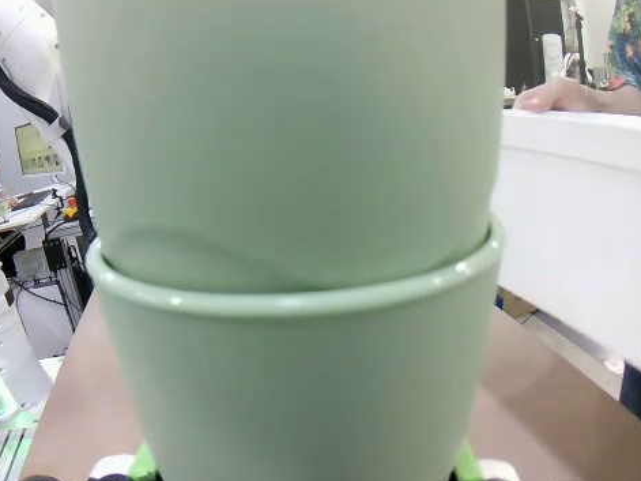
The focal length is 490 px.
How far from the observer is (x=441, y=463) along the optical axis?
0.09 m

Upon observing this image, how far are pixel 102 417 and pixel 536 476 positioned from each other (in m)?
0.45

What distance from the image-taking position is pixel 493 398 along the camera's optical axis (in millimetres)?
461

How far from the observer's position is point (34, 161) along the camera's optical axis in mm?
3193

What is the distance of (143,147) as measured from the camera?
62mm

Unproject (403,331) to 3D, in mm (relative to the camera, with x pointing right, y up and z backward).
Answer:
(12, -13, -69)

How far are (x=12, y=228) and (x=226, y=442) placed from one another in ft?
8.66

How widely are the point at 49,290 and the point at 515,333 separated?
102.07 inches

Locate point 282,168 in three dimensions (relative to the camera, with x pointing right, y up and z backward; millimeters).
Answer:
(-5, 9, -61)

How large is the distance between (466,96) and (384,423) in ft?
0.17

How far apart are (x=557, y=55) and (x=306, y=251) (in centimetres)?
707.0

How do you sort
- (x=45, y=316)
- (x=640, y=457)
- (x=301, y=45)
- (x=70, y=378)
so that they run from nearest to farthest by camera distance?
(x=301, y=45) < (x=640, y=457) < (x=70, y=378) < (x=45, y=316)

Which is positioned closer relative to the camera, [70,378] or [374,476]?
[374,476]

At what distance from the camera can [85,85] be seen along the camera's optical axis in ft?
0.21

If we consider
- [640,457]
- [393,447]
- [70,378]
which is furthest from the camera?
[70,378]

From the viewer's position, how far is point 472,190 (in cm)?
7.2

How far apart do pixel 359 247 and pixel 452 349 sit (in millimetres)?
26

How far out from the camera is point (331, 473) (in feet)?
0.25

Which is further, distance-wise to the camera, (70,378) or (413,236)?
(70,378)

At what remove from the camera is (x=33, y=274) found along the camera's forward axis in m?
2.44

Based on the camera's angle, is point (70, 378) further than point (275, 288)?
Yes

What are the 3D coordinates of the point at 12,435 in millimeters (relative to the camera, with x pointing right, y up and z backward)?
(-517, -328, -662)

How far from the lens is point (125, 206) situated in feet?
0.22
